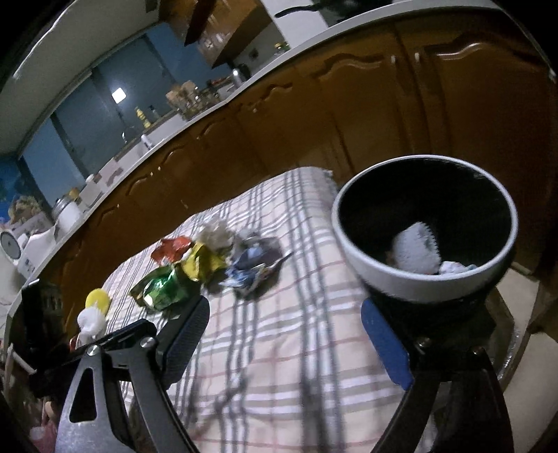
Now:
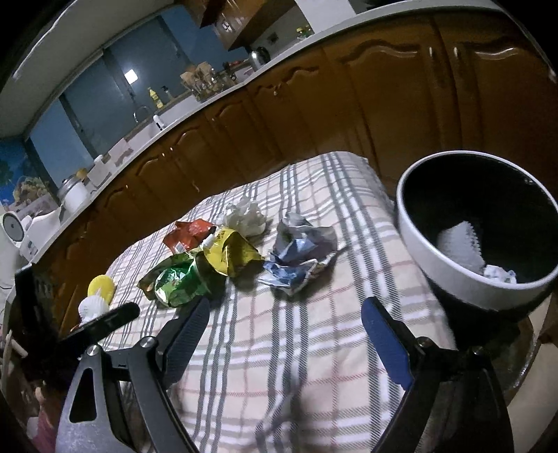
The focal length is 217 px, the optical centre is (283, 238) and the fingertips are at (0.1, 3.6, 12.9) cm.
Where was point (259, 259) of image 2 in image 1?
[225, 267]
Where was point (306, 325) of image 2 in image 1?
[257, 317]
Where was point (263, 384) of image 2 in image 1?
[223, 365]
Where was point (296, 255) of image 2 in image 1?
[249, 262]
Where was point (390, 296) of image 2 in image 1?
[321, 291]
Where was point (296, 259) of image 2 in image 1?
[249, 264]
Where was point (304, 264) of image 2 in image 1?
[255, 268]
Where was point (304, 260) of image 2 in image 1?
[255, 265]
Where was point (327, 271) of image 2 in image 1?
[275, 273]
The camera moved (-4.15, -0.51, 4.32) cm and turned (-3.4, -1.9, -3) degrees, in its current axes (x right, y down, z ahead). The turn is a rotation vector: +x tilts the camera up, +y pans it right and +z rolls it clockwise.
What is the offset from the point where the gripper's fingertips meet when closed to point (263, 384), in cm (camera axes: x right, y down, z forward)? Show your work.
Match in image 1: (223, 365)
Lens distortion: large, but it has little effect on this depth
Corrected for the turn = (223, 365) rotated by (3.4, 1.9, 3) degrees = (226, 344)
Shift in y = 344 - 384 = -40 px
Pixels from centre = 344 - 238 = 106 px
Depth = (focal length * move down - pixels from centre * move ahead) / shift = (217 * (-0.51) - 106 * 4.32) / (-40) = (-110.67 - 457.92) / (-40) = -568.59 / (-40) = 14.2 cm
Right of the camera ~ -1.6 cm
Down from the camera ~ 11.4 cm
Offset = (right, down, depth) - fingertips = (-1.6, 11.4, 14.2) - (0.1, 3.6, 12.9) = (-1.7, 7.8, 1.3) cm
Is that point where the fingertips would close? no
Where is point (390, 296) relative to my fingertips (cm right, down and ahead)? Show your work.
Match in image 1: (321, 291)
Lens distortion: too large to triangulate
Depth ~ 14.0 cm
Right of the camera ~ 7.8 cm
Down from the camera ~ 4.2 cm
Offset = (right, down, depth) - fingertips = (7.8, 4.2, 14.0) - (0.1, 3.6, 12.9) = (7.7, 0.6, 1.1) cm
Is that point where the fingertips would close? no
